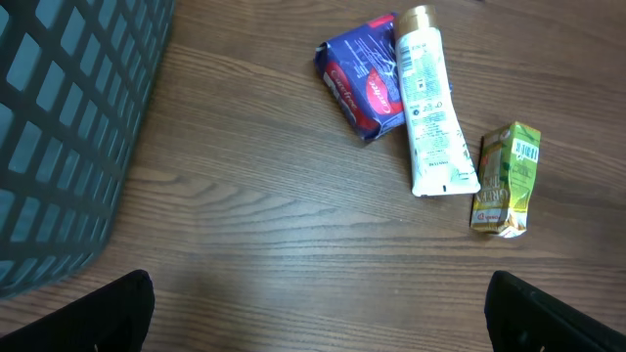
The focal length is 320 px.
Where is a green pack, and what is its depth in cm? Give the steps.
Pixel: (510, 155)
Endpoints: (497, 235), (514, 123)
Size in the image = sqrt((514 - 497)**2 + (235 - 123)**2) = 113 px
Real size ~ 13.8 cm
Depth = focal length * real size / size in the image = 320 * 13.8 / 113 = 39.1 cm
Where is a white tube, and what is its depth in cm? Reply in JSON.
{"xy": [444, 172], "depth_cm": 36.2}
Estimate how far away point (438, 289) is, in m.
0.377
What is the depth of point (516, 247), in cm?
40.8
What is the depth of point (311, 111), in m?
0.403
